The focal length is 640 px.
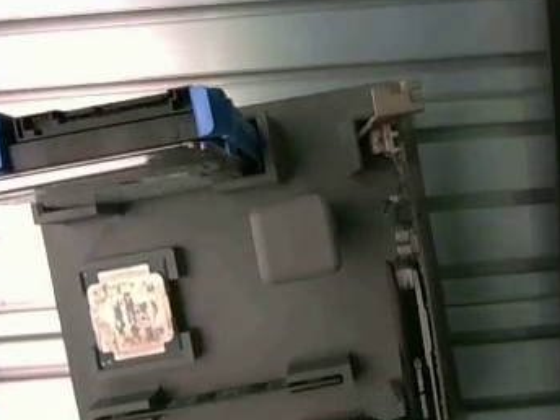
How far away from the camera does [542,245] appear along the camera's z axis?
35.8cm

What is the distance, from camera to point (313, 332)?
1.183ft

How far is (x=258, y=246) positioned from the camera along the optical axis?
22.9 centimetres

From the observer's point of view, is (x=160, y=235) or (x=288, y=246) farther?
(x=160, y=235)

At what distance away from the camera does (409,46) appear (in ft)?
1.199

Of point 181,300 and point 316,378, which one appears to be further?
point 181,300

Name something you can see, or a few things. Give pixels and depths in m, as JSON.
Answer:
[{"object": "dark expansion card", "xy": [414, 308], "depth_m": 0.285}, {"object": "CPU", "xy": [131, 311], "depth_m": 0.357}, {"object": "silver hard drive", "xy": [88, 147], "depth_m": 0.223}]

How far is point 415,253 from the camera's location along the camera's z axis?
0.288 metres

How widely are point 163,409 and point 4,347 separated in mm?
109

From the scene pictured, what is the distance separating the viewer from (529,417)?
0.358 meters

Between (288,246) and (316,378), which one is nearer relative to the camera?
(288,246)

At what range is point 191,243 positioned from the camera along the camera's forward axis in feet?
1.205

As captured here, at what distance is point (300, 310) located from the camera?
0.362 metres

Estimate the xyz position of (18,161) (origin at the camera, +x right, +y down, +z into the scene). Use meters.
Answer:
(-0.087, -0.016, 0.225)

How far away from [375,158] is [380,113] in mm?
112

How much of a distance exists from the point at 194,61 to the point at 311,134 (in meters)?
0.080

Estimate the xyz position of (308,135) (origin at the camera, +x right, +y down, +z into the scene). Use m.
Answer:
(0.017, -0.041, 0.363)

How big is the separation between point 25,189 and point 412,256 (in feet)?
0.539
